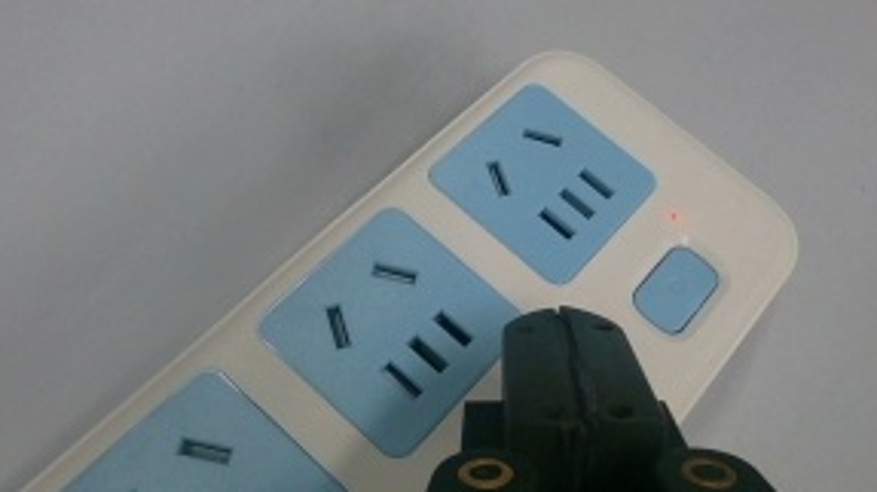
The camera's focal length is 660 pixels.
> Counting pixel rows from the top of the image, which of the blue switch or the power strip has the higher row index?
The blue switch
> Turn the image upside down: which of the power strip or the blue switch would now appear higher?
The blue switch
